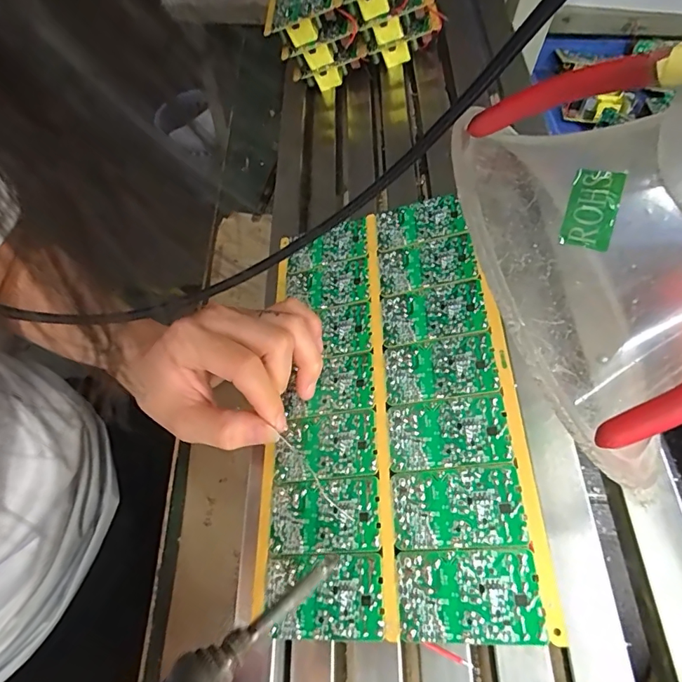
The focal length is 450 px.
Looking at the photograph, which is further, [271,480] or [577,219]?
[271,480]

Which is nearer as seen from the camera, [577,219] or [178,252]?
[577,219]

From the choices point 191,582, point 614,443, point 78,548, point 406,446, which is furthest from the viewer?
point 78,548

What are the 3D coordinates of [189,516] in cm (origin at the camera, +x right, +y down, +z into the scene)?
(-10.5, 12.1, 31.2)

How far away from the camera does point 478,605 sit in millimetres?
201

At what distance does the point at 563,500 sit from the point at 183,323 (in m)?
0.26

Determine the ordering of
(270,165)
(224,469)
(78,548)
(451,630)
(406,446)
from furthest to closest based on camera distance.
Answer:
1. (270,165)
2. (78,548)
3. (224,469)
4. (406,446)
5. (451,630)

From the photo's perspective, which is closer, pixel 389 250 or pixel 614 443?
pixel 614 443

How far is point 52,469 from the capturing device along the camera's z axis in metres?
0.39

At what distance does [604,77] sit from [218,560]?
0.32m

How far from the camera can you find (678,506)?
0.21 metres

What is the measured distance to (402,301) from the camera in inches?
11.41

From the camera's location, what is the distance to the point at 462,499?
22.4cm

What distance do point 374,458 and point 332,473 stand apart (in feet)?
0.08

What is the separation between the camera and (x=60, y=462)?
0.40m

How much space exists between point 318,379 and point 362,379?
0.03 m

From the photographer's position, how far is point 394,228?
1.053 feet

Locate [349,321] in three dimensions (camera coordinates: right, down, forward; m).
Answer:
(0.006, -0.013, 0.297)

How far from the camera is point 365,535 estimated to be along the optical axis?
0.23m

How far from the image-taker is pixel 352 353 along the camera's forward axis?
0.935 ft

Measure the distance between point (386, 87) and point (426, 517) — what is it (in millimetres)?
419

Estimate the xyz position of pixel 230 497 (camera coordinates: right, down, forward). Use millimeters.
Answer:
(-78, 110, 320)

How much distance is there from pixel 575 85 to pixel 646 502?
0.622 ft
